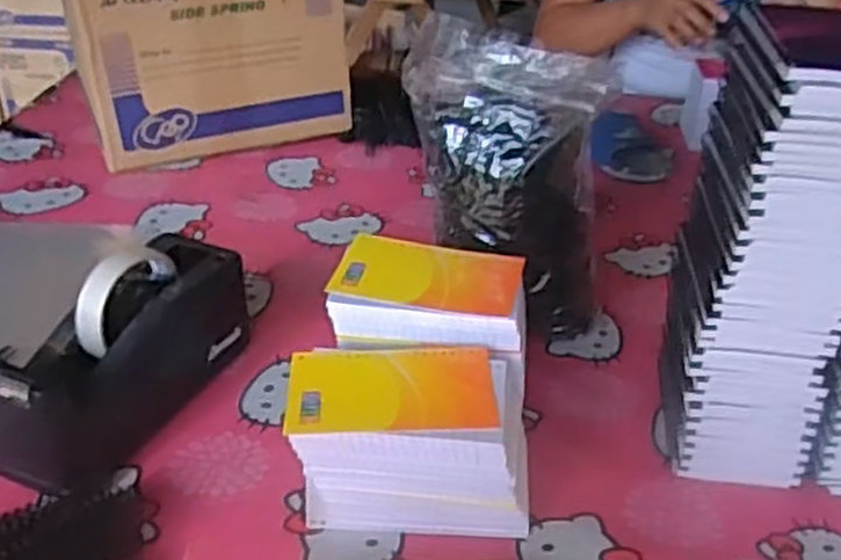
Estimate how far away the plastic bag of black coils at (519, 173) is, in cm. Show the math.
Edge pixels: (554, 51), (554, 335)
Physical size ≈ 23.5 cm
Size in the image = 335 - 51 = 284 px
Focal length ≈ 890 px
Depth = focal length × physical size / size in the image = 890 × 23.5 / 284 = 73.6 cm
